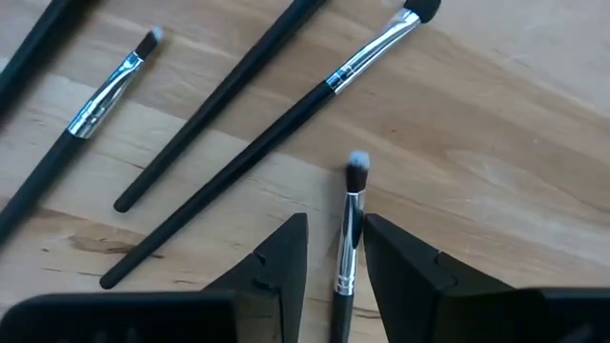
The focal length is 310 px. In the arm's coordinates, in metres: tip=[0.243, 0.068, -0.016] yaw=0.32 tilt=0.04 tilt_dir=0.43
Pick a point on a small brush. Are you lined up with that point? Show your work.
Small brush: pixel (348, 224)
Spot straight below the gripper: (340, 223)
Error right in the image ≈ 0.003 m
Error up in the image ≈ 0.001 m
Image right, in the arm's axes = (cos(yaw), sin(yaw)) = (cos(0.32), sin(0.32)) = (0.949, 0.315)
Image up, in the arm's axes = (-sin(yaw), cos(yaw)) = (-0.315, 0.949)
Move = error right × image right + error up × image up = 0.003 × (0.949, 0.315) + 0.001 × (-0.315, 0.949) = (0.003, 0.002) m
Goal = tip + move = (0.243, 0.068) + (0.003, 0.002) = (0.246, 0.070) m
Distance to move = √(0.003² + 0.002²) = 0.004 m
Lined up (within 0.02 m)? 0.004 < 0.02, so yes
